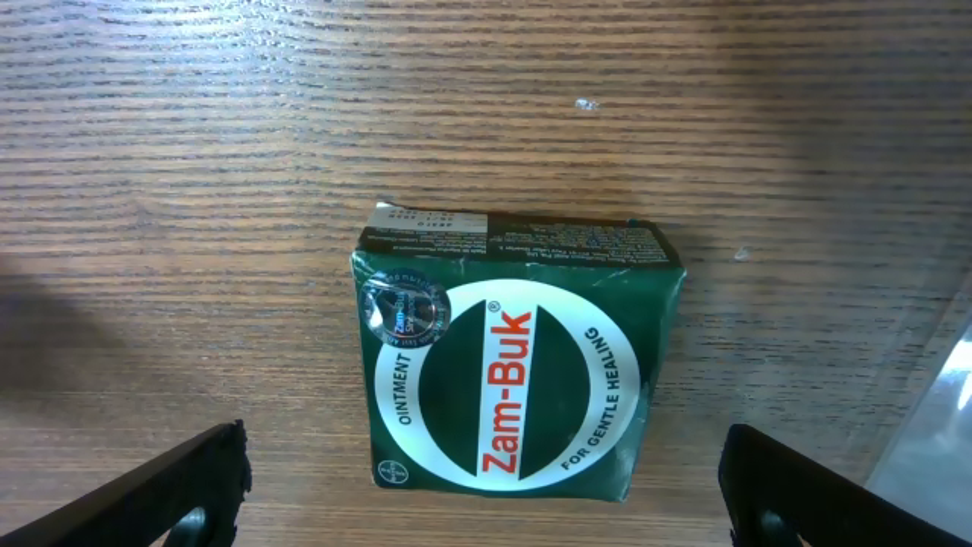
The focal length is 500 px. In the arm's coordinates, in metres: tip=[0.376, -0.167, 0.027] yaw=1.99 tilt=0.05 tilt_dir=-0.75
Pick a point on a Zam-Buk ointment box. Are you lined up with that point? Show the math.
Zam-Buk ointment box: pixel (517, 365)
Spot straight below the gripper: (485, 410)
Error right in the image ≈ 0.006 m
Error up in the image ≈ 0.011 m
Image right, in the arm's axes = (cos(yaw), sin(yaw)) = (cos(1.99), sin(1.99)) = (-0.407, 0.913)
Image up, in the arm's axes = (-sin(yaw), cos(yaw)) = (-0.913, -0.407)
Move = error right · image right + error up · image up = 0.006 · (-0.407, 0.913) + 0.011 · (-0.913, -0.407) = (-0.012, 0.001) m
Goal = tip + move = (0.376, -0.167) + (-0.012, 0.001) = (0.364, -0.166) m
Length of the move = √((-0.012)² + 0.001²) = 0.012 m
Lined up (within 0.02 m)? 0.012 < 0.02, so yes
